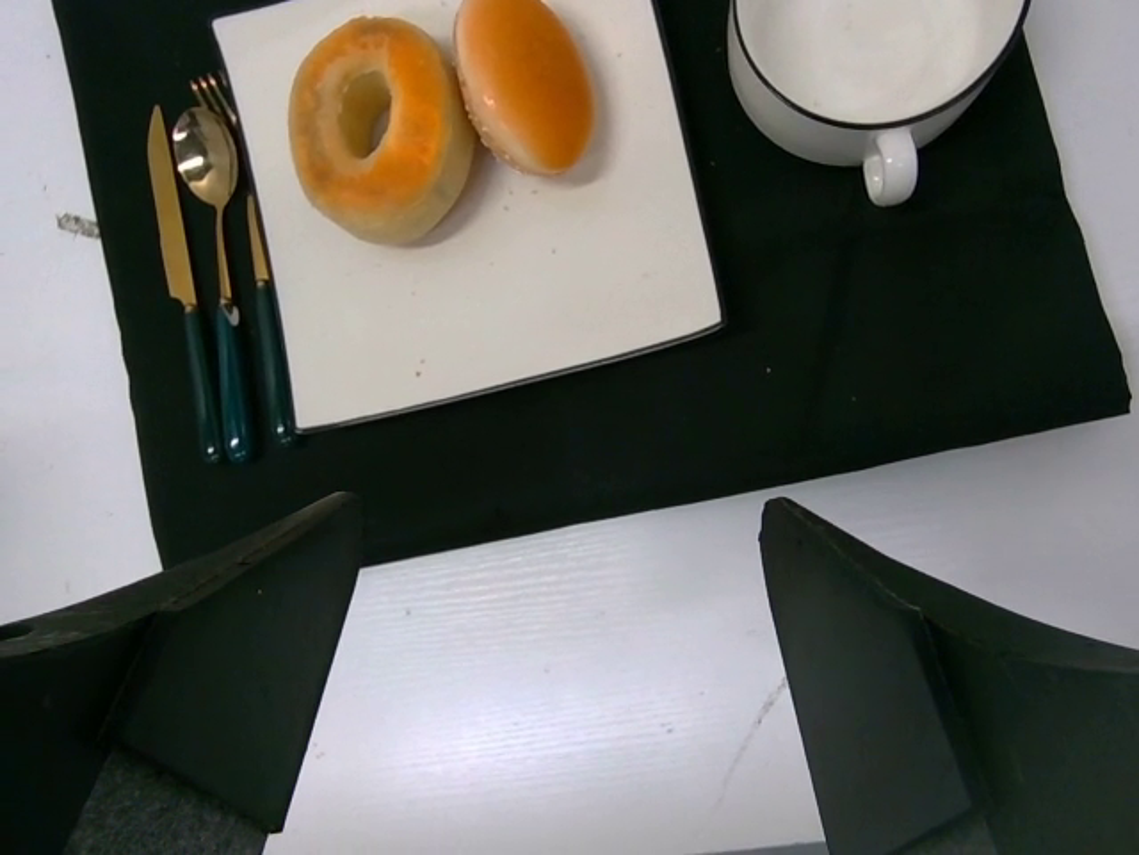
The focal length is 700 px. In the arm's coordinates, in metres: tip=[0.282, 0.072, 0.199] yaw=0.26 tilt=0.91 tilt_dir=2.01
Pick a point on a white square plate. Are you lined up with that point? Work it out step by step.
White square plate: pixel (575, 271)
Where the gripper would land, going straight down: (662, 472)
Offset right in the picture ≈ -0.039 m
Offset up in the picture ≈ 0.091 m
Picture right, in the arm's axes = (cos(yaw), sin(yaw)) = (cos(0.26), sin(0.26)) = (0.966, 0.257)
Picture up, in the arm's axes = (-sin(yaw), cos(yaw)) = (-0.257, 0.966)
Move = offset right * picture right + offset up * picture up = -0.039 * (0.966, 0.257) + 0.091 * (-0.257, 0.966) = (-0.061, 0.078) m
New position = tip + move = (0.282, 0.072) + (-0.061, 0.078) = (0.221, 0.150) m
Length of the move = sqrt((-0.061)^2 + 0.078^2) = 0.099 m
Lined up (within 0.02 m)? 0.099 >= 0.02, so no
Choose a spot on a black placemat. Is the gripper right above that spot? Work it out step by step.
Black placemat: pixel (928, 325)
Where the gripper would land, going straight down: (662, 472)
Offset right in the picture ≈ 0.113 m
Offset up in the picture ≈ 0.063 m
Picture right, in the arm's axes = (cos(yaw), sin(yaw)) = (cos(0.26), sin(0.26)) = (0.966, 0.257)
Picture up, in the arm's axes = (-sin(yaw), cos(yaw)) = (-0.257, 0.966)
Move = offset right * picture right + offset up * picture up = 0.113 * (0.966, 0.257) + 0.063 * (-0.257, 0.966) = (0.093, 0.090) m
New position = tip + move = (0.282, 0.072) + (0.093, 0.090) = (0.375, 0.162) m
Length of the move = sqrt(0.093^2 + 0.090^2) = 0.129 m
Lined up (within 0.02 m)? 0.129 >= 0.02, so no
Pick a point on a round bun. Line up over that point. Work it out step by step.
Round bun: pixel (374, 70)
Where the gripper would land, going straight down: (662, 472)
Offset right in the picture ≈ -0.121 m
Offset up in the picture ≈ 0.177 m
Picture right, in the arm's axes = (cos(yaw), sin(yaw)) = (cos(0.26), sin(0.26)) = (0.966, 0.257)
Picture up, in the arm's axes = (-sin(yaw), cos(yaw)) = (-0.257, 0.966)
Move = offset right * picture right + offset up * picture up = -0.121 * (0.966, 0.257) + 0.177 * (-0.257, 0.966) = (-0.162, 0.140) m
New position = tip + move = (0.282, 0.072) + (-0.162, 0.140) = (0.120, 0.212) m
Length of the move = sqrt((-0.162)^2 + 0.140^2) = 0.214 m
Already lined up (within 0.02 m)? 0.214 >= 0.02, so no
